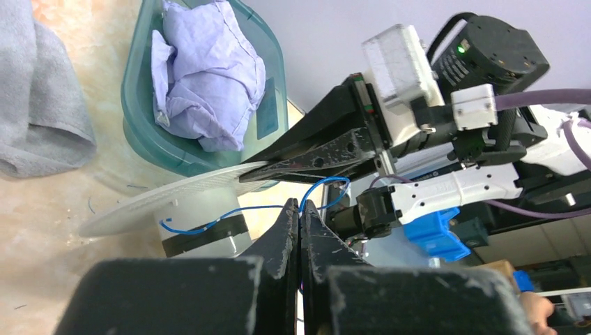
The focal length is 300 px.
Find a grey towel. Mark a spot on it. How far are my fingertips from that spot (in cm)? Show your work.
Where the fingertips would meet: at (300, 206), depth ≈ 14.9 cm
Grey towel: at (48, 144), depth ≈ 31.1 cm
Forward = object depth - fingertip depth = 31.1 - 14.9 = 16.2 cm
Right of the fingertips ≈ -26.3 cm
Down from the fingertips ≈ -4.3 cm
Straight-line distance = √(forward² + right² + down²) = √(16.2² + (-26.3)² + (-4.3)²) = 31.2 cm
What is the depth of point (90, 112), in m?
0.361
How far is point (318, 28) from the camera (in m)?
0.651
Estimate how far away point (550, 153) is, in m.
0.357
